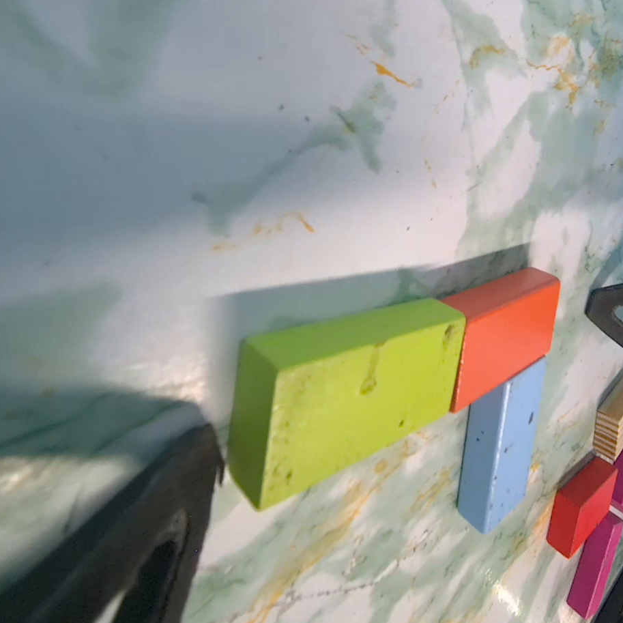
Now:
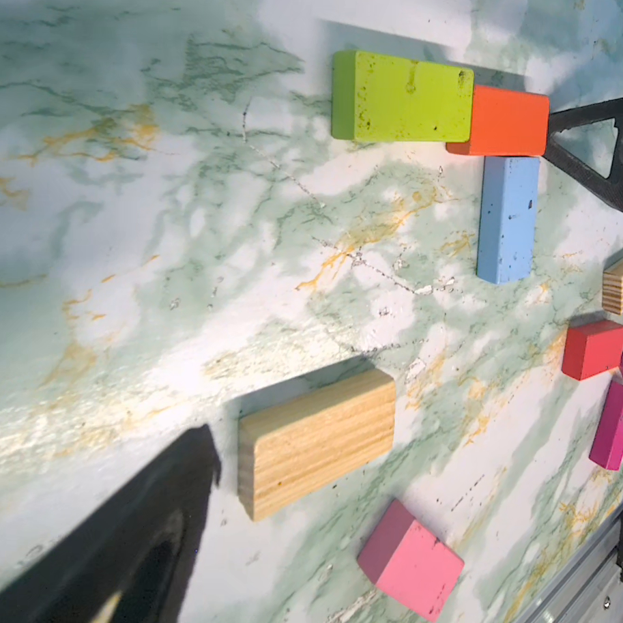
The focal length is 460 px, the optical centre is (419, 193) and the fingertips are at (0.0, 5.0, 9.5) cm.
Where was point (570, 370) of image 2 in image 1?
[555, 539]
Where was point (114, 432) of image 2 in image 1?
out of view
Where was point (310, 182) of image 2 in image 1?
[204, 556]
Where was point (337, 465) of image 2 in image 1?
out of view
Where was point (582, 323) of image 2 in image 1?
[572, 476]
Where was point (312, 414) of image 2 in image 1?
out of view
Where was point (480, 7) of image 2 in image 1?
[481, 180]
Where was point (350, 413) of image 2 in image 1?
out of view
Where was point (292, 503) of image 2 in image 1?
out of view
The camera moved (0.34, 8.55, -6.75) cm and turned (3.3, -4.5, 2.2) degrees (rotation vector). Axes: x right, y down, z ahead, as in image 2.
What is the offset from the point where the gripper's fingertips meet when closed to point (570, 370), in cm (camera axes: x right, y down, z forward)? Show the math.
Same point in image 1: (555, 539)
Lens distortion: small
Corrected for the turn = (555, 539) rotated by (-3.3, 4.5, -2.2) degrees = (618, 587)
Shift in y = 587 - 370 = 217 px
Pixels from centre = 587 - 193 = 394 px
Depth = (focal length * move down - pixels from centre * move ahead) / shift = (460 * 8.55 - 394 * (-6.75)) / 217 = (3933 - (-2659.5)) / 217 = 6592.5 / 217 = 30.4 cm
Right of the camera: about 9.9 cm
Down from the camera: about 11.0 cm
Offset = (right, down, depth) - fingertips = (9.9, 11.0, 30.4) - (0.0, 5.0, 9.5) = (9.9, 6.0, 20.9) cm
Between the fingers? no
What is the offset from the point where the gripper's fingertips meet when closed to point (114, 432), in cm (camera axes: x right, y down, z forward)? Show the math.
Same point in image 1: out of view, so can't triangulate
Estimated depth: about 13.5 cm
Right of the camera: about -9.0 cm
Down from the camera: about 6.6 cm
Offset = (right, down, depth) - fingertips = (-9.0, 6.6, 13.5) - (0.0, 5.0, 9.5) = (-9.0, 1.6, 4.0) cm
Between the fingers? no
